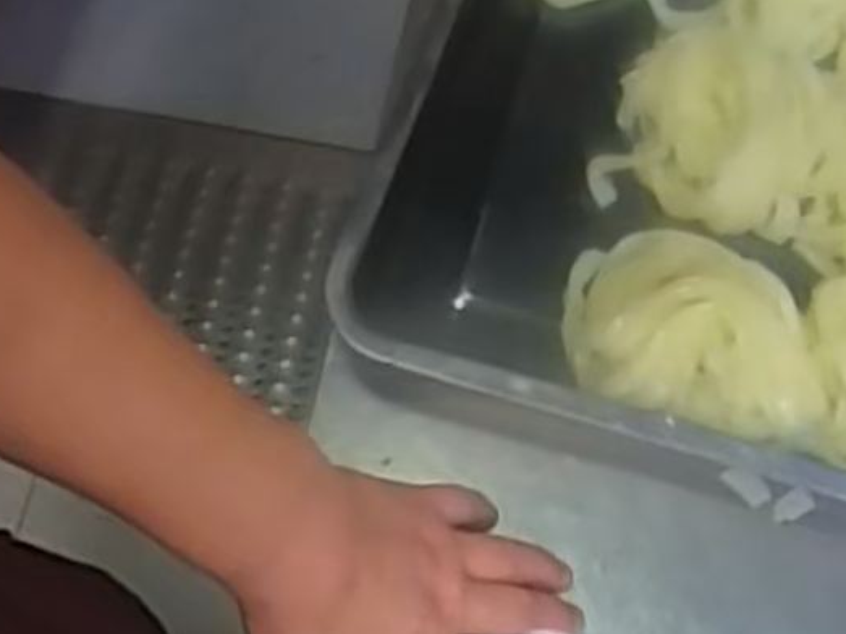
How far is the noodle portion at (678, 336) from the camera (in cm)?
58.7
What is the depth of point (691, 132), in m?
0.622
